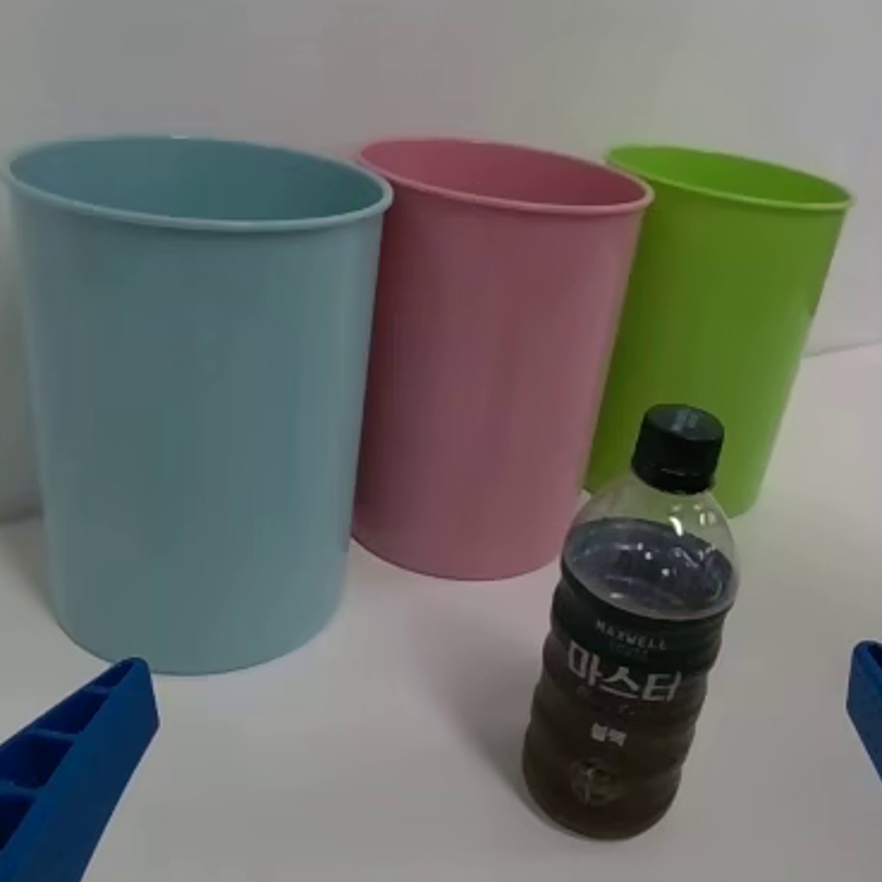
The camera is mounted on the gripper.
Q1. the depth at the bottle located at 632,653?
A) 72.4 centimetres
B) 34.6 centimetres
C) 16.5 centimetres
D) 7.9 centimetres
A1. B

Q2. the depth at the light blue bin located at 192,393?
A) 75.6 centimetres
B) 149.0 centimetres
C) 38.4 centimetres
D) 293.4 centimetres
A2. C

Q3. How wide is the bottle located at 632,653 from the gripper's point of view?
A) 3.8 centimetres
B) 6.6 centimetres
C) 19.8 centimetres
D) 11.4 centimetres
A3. B

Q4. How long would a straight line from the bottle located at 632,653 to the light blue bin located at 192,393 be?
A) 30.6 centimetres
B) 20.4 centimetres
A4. B

